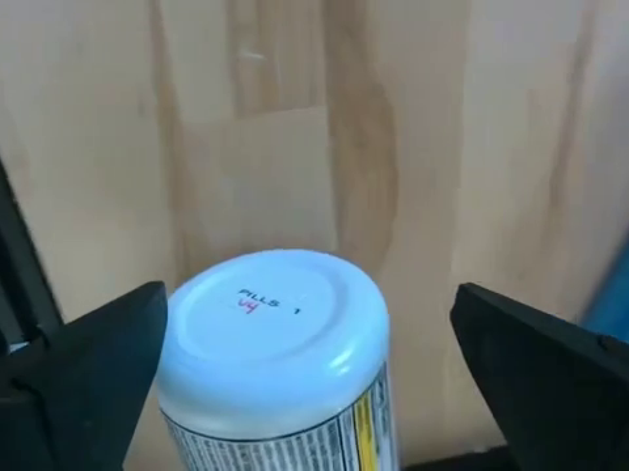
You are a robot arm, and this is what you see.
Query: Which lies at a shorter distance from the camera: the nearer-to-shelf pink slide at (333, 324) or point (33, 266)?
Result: No nearer-to-shelf pink slide in view.
Query: Point (434, 76) nearer to the lens than point (37, 429)? Write 1 for yes and 0 for no.
Result: 0
Query: Of point (598, 445) and the rounded cap at (277, 353), which is a longer way from the camera?
Result: The rounded cap at (277, 353).
Query: What's the range from the camera to point (503, 60)?
Result: Around 5.7 inches.
